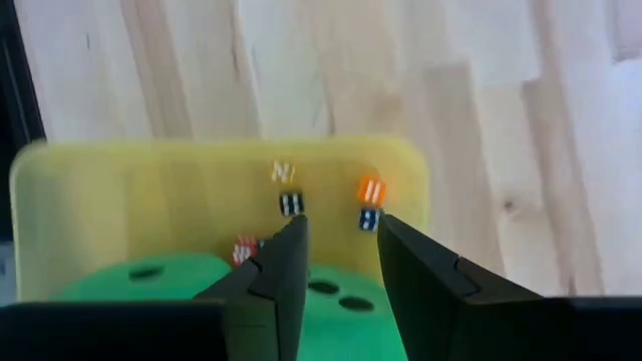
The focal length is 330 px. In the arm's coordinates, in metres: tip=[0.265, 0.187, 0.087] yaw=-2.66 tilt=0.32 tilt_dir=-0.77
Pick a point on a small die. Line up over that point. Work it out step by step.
Small die: pixel (368, 220)
Going straight down, the gripper lands at: (352, 198)
Error right in the image ≈ 0.010 m
Error up in the image ≈ -0.013 m
Image right, in the arm's axes = (cos(yaw), sin(yaw)) = (cos(-2.66), sin(-2.66)) = (-0.886, -0.463)
Image up, in the arm's axes = (-sin(yaw), cos(yaw)) = (0.463, -0.886)
Move = error right × image right + error up × image up = 0.010 × (-0.886, -0.463) + (-0.013) × (0.463, -0.886) = (-0.015, 0.007) m
New position = tip + move = (0.265, 0.187) + (-0.015, 0.007) = (0.250, 0.194) m
Length of the move = √((-0.015)² + 0.007²) = 0.017 m
Lined up before the move (within 0.02 m)? 0.017 < 0.02, so yes
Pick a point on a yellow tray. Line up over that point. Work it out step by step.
Yellow tray: pixel (116, 202)
Going straight down, the gripper lands at: (352, 198)
Error right in the image ≈ -0.155 m
Error up in the image ≈ -0.003 m
Image right, in the arm's axes = (cos(yaw), sin(yaw)) = (cos(-2.66), sin(-2.66)) = (-0.886, -0.463)
Image up, in the arm's axes = (-sin(yaw), cos(yaw)) = (0.463, -0.886)
Move = error right × image right + error up × image up = -0.155 × (-0.886, -0.463) + (-0.003) × (0.463, -0.886) = (0.136, 0.074) m
New position = tip + move = (0.265, 0.187) + (0.136, 0.074) = (0.401, 0.261) m
Length of the move = √(0.136² + 0.074²) = 0.155 m
Lined up before the move (within 0.02 m)? 0.155 ≥ 0.02, so no
